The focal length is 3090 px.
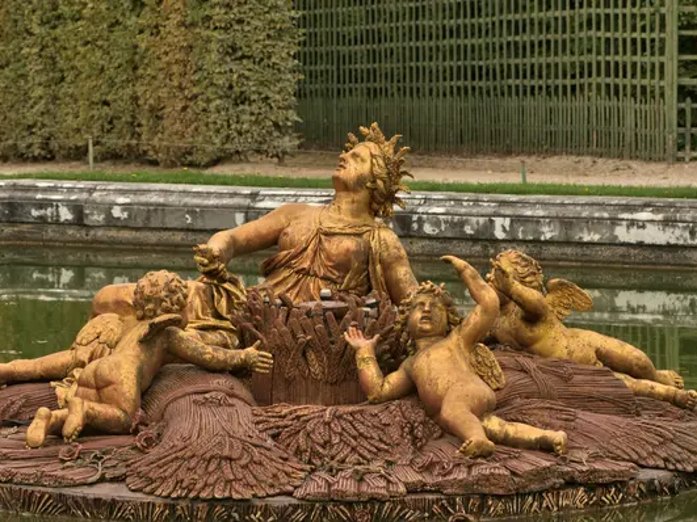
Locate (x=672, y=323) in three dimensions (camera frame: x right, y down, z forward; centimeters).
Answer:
(210, 40, 2003)

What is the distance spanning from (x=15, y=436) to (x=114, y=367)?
0.55 meters

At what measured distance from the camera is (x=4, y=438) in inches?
525

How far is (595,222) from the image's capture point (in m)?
23.9

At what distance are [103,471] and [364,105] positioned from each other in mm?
23171

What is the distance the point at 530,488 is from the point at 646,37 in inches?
754

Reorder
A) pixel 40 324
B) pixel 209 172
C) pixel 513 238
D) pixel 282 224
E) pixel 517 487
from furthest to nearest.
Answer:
pixel 209 172, pixel 513 238, pixel 40 324, pixel 282 224, pixel 517 487

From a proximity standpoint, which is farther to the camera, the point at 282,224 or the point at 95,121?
the point at 95,121

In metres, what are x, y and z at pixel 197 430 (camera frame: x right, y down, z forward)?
(-0.63, 0.71, 12.80)

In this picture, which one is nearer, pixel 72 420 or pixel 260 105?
pixel 72 420

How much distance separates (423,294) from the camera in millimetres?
13452

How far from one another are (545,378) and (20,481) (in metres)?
2.59

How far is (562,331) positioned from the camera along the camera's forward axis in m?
14.6

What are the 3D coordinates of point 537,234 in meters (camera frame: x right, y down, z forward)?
(1.49, -0.21, 24.28)

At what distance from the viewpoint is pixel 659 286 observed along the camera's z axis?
22271 mm

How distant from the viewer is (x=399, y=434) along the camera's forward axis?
42.4 feet

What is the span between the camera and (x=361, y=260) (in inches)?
572

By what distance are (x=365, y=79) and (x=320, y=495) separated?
23428 millimetres

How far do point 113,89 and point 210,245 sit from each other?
1966 centimetres

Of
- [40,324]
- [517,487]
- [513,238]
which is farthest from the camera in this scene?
[513,238]

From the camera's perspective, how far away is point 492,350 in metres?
14.4

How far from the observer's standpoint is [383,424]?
1303 cm

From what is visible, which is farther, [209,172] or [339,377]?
[209,172]
